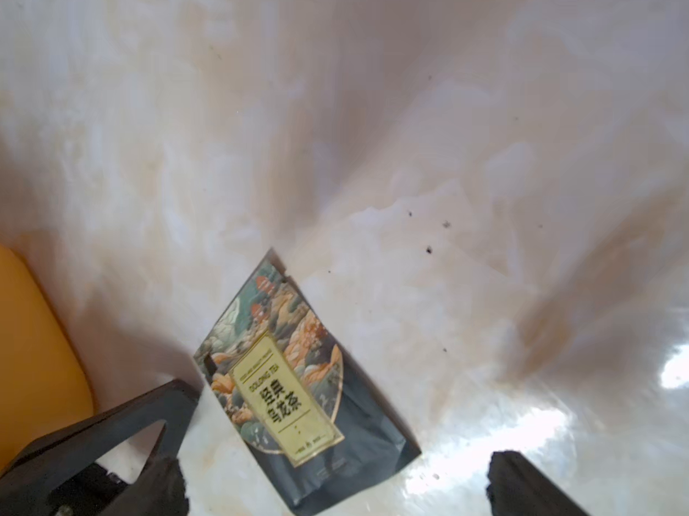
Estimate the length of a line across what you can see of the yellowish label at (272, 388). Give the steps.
Physical span ≈ 5.2 cm
Opposite edges: (246, 352), (318, 453)
Span in the image = sqrt((318 - 246)^2 + (453 - 352)^2) = 124 px
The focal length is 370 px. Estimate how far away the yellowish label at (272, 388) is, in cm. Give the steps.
Depth = focal length * physical span / span in the image = 370 * 5.2 / 124 = 15.5 cm
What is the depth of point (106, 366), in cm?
23.4
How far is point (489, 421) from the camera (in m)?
0.12
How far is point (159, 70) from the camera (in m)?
0.15
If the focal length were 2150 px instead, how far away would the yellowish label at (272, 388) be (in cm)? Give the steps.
Depth = focal length * physical span / span in the image = 2150 * 5.2 / 124 = 90.2 cm
